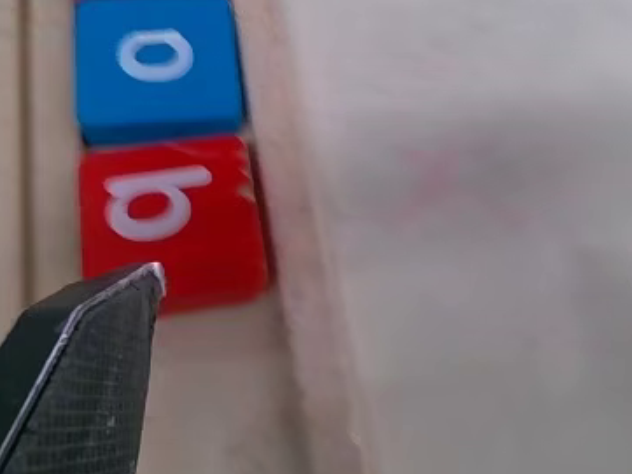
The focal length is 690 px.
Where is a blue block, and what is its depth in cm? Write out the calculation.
Location: (158, 77)
Edge pixels: (75, 72), (236, 63)
Apparent size = √((236 - 75)² + (72 - 63)²) = 161 px
Physical size ≈ 3.1 cm
Depth = focal length · physical size / apparent size = 690 · 3.1 / 161 = 13.3 cm
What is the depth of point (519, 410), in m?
0.12
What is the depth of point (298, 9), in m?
0.15
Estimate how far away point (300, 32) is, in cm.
14.5
